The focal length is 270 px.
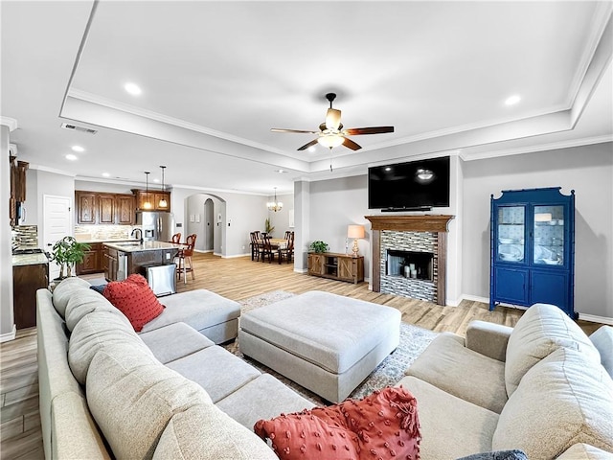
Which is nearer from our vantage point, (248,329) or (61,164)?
(248,329)

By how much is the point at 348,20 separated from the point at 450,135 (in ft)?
9.80

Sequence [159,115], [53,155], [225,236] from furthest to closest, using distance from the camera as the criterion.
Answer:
[225,236] → [53,155] → [159,115]

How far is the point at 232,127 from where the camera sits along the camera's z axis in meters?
4.07

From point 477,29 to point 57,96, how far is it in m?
3.65

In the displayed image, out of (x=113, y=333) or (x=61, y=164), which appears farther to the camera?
(x=61, y=164)

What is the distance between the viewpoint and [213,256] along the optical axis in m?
10.5

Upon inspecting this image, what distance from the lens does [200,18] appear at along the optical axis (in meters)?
1.93

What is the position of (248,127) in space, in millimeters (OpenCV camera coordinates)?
(-868, -1528, 4066)

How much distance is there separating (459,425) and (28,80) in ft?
12.5

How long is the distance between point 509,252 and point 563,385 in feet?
12.9

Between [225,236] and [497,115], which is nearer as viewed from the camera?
[497,115]

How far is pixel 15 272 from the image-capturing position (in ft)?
11.3

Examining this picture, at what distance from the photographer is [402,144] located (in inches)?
186

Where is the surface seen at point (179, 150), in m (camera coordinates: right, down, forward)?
(-2.07, -1.29, 4.43)

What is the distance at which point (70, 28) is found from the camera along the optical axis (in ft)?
5.50

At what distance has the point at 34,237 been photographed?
5.30 metres

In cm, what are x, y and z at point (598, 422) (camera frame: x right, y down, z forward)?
(85, 56, 79)

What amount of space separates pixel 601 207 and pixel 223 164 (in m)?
6.07

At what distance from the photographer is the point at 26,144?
13.5 feet

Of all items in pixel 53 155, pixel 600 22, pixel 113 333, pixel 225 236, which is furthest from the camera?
pixel 225 236

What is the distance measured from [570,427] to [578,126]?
13.1 ft

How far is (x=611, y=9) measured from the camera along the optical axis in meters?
1.79
